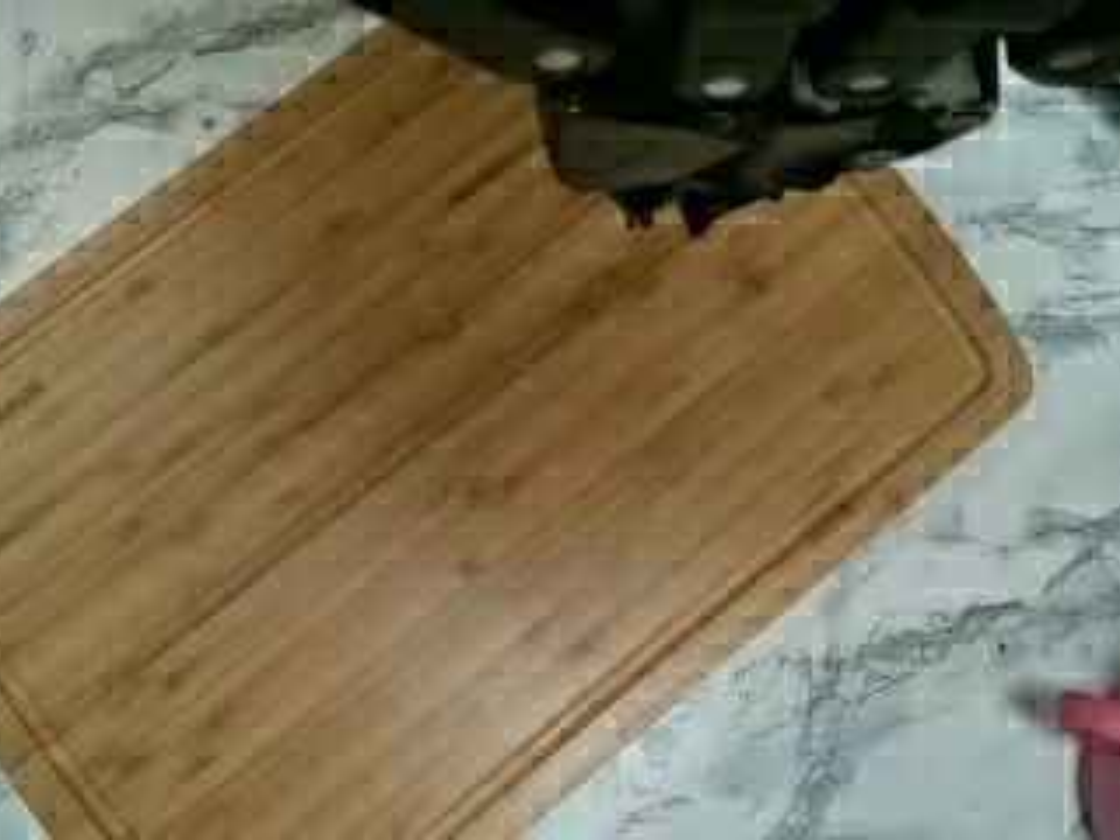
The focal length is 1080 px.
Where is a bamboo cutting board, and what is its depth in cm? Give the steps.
Location: (421, 456)
Opposite edges: (217, 148), (642, 730)
Apparent span = sqrt((642 - 217)^2 + (730 - 148)^2) = 721 px
Real span ≈ 29.4 cm
Depth = focal length * real span / apparent span = 1080 * 29.4 / 721 = 44.0 cm
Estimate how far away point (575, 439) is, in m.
0.429
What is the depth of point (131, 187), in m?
0.476
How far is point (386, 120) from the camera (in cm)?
46.0
